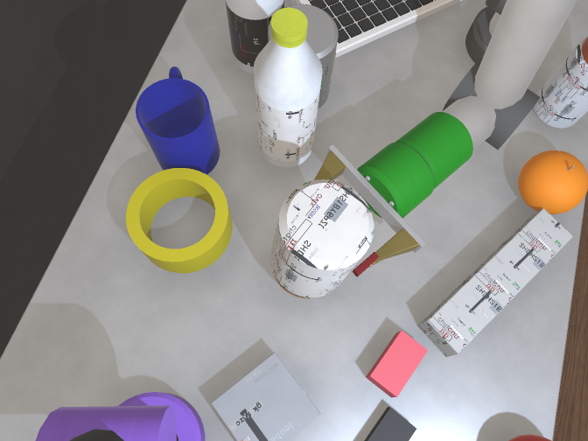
Let me know how far beyond the block at (x=396, y=364) the mug at (x=178, y=118) sits along the viewing direction. A rough figure will do.
Answer: approximately 0.09 meters
Let me know how far beyond the bottle at (x=287, y=90) the jar at (x=586, y=76) sits along the viewing direction. A rough figure will do.
Answer: approximately 0.08 meters
Let me know how far beyond pixel (x=405, y=366) pixel (x=9, y=286) sits along the viewing direction. A rough figure will do.
Answer: approximately 0.46 meters
Let me know how far beyond pixel (x=528, y=171) pixel (x=3, y=271) sits along the viewing direction. A rough figure will do.
Answer: approximately 0.38 meters
